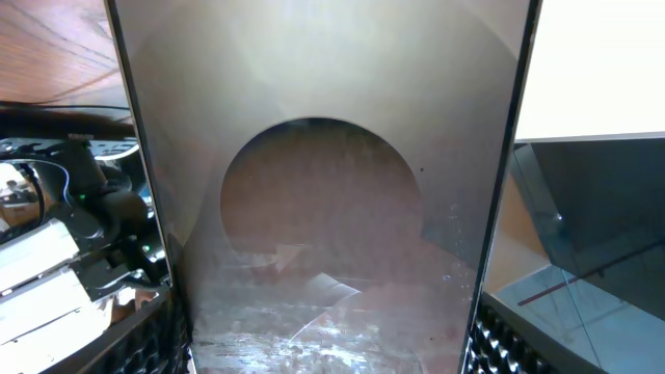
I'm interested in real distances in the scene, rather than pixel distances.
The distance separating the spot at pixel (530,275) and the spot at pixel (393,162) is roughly 1141 mm.
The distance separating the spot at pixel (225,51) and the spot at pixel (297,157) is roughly 24 mm.
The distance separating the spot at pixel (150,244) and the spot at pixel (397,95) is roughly 431 mm.
